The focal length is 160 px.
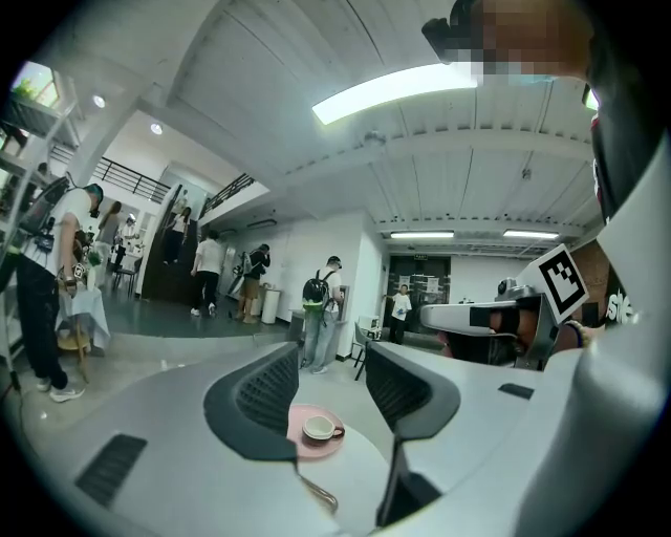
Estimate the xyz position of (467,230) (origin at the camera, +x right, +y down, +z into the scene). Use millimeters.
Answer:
(2944, -824, 2898)

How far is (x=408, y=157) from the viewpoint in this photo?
1801 millimetres

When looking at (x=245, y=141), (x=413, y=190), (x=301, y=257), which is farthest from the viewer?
(x=301, y=257)

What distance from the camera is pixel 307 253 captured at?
3.71 metres

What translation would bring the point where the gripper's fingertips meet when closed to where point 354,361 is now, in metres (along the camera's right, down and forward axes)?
(0.376, 1.797, 2.713)

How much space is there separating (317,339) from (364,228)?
2.33 meters

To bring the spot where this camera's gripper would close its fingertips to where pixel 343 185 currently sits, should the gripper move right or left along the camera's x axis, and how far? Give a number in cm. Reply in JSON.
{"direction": "right", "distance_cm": 13.7}

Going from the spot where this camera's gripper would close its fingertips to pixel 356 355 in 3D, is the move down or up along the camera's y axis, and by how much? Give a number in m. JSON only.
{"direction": "down", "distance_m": 1.755}

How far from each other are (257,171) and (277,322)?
3.19 metres

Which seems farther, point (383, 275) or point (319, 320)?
point (383, 275)

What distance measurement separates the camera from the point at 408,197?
2.66 meters

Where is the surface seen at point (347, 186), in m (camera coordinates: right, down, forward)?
(0.221, -1.460, 2.668)

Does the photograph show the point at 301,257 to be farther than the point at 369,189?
Yes

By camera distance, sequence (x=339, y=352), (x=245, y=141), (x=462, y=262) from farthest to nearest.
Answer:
(x=462, y=262), (x=339, y=352), (x=245, y=141)

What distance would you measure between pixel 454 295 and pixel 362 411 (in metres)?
4.66

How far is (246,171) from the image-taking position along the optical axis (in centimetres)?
211.0

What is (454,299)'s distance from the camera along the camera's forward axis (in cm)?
434.0

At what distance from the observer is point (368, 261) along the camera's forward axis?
3.48 meters

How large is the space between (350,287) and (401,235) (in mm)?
1581

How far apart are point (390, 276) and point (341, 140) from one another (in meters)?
4.73

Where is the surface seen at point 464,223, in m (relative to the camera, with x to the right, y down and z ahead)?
(2.894, -0.964, 2.897)

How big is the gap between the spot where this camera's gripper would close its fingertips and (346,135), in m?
2.29

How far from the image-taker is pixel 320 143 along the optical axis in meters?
1.80

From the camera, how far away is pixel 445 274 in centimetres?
465.1

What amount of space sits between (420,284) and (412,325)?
1414 mm

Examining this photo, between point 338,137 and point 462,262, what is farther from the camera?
point 462,262

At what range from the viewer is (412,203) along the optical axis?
2.83 metres
